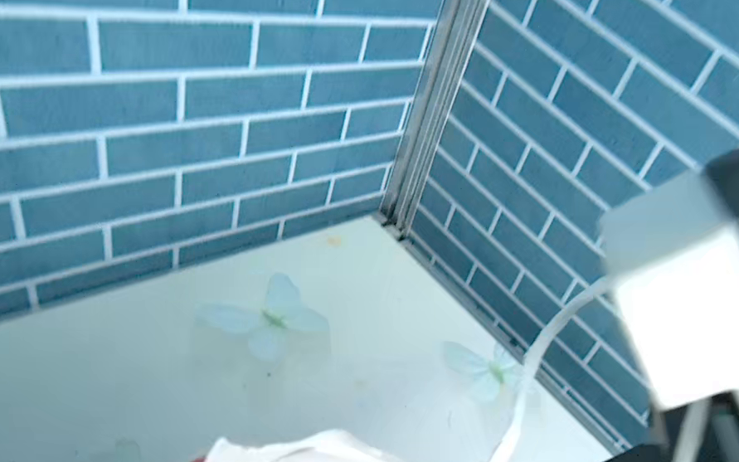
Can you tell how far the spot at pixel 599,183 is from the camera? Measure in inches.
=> roughly 22.9 inches
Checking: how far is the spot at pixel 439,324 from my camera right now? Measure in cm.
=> roughly 62.6 centimeters
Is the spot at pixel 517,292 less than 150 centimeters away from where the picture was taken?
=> yes
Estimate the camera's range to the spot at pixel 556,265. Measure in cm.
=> roughly 64.1 centimeters
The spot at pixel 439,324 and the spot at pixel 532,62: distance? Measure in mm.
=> roughly 280 millimeters
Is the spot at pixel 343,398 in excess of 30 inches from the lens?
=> no
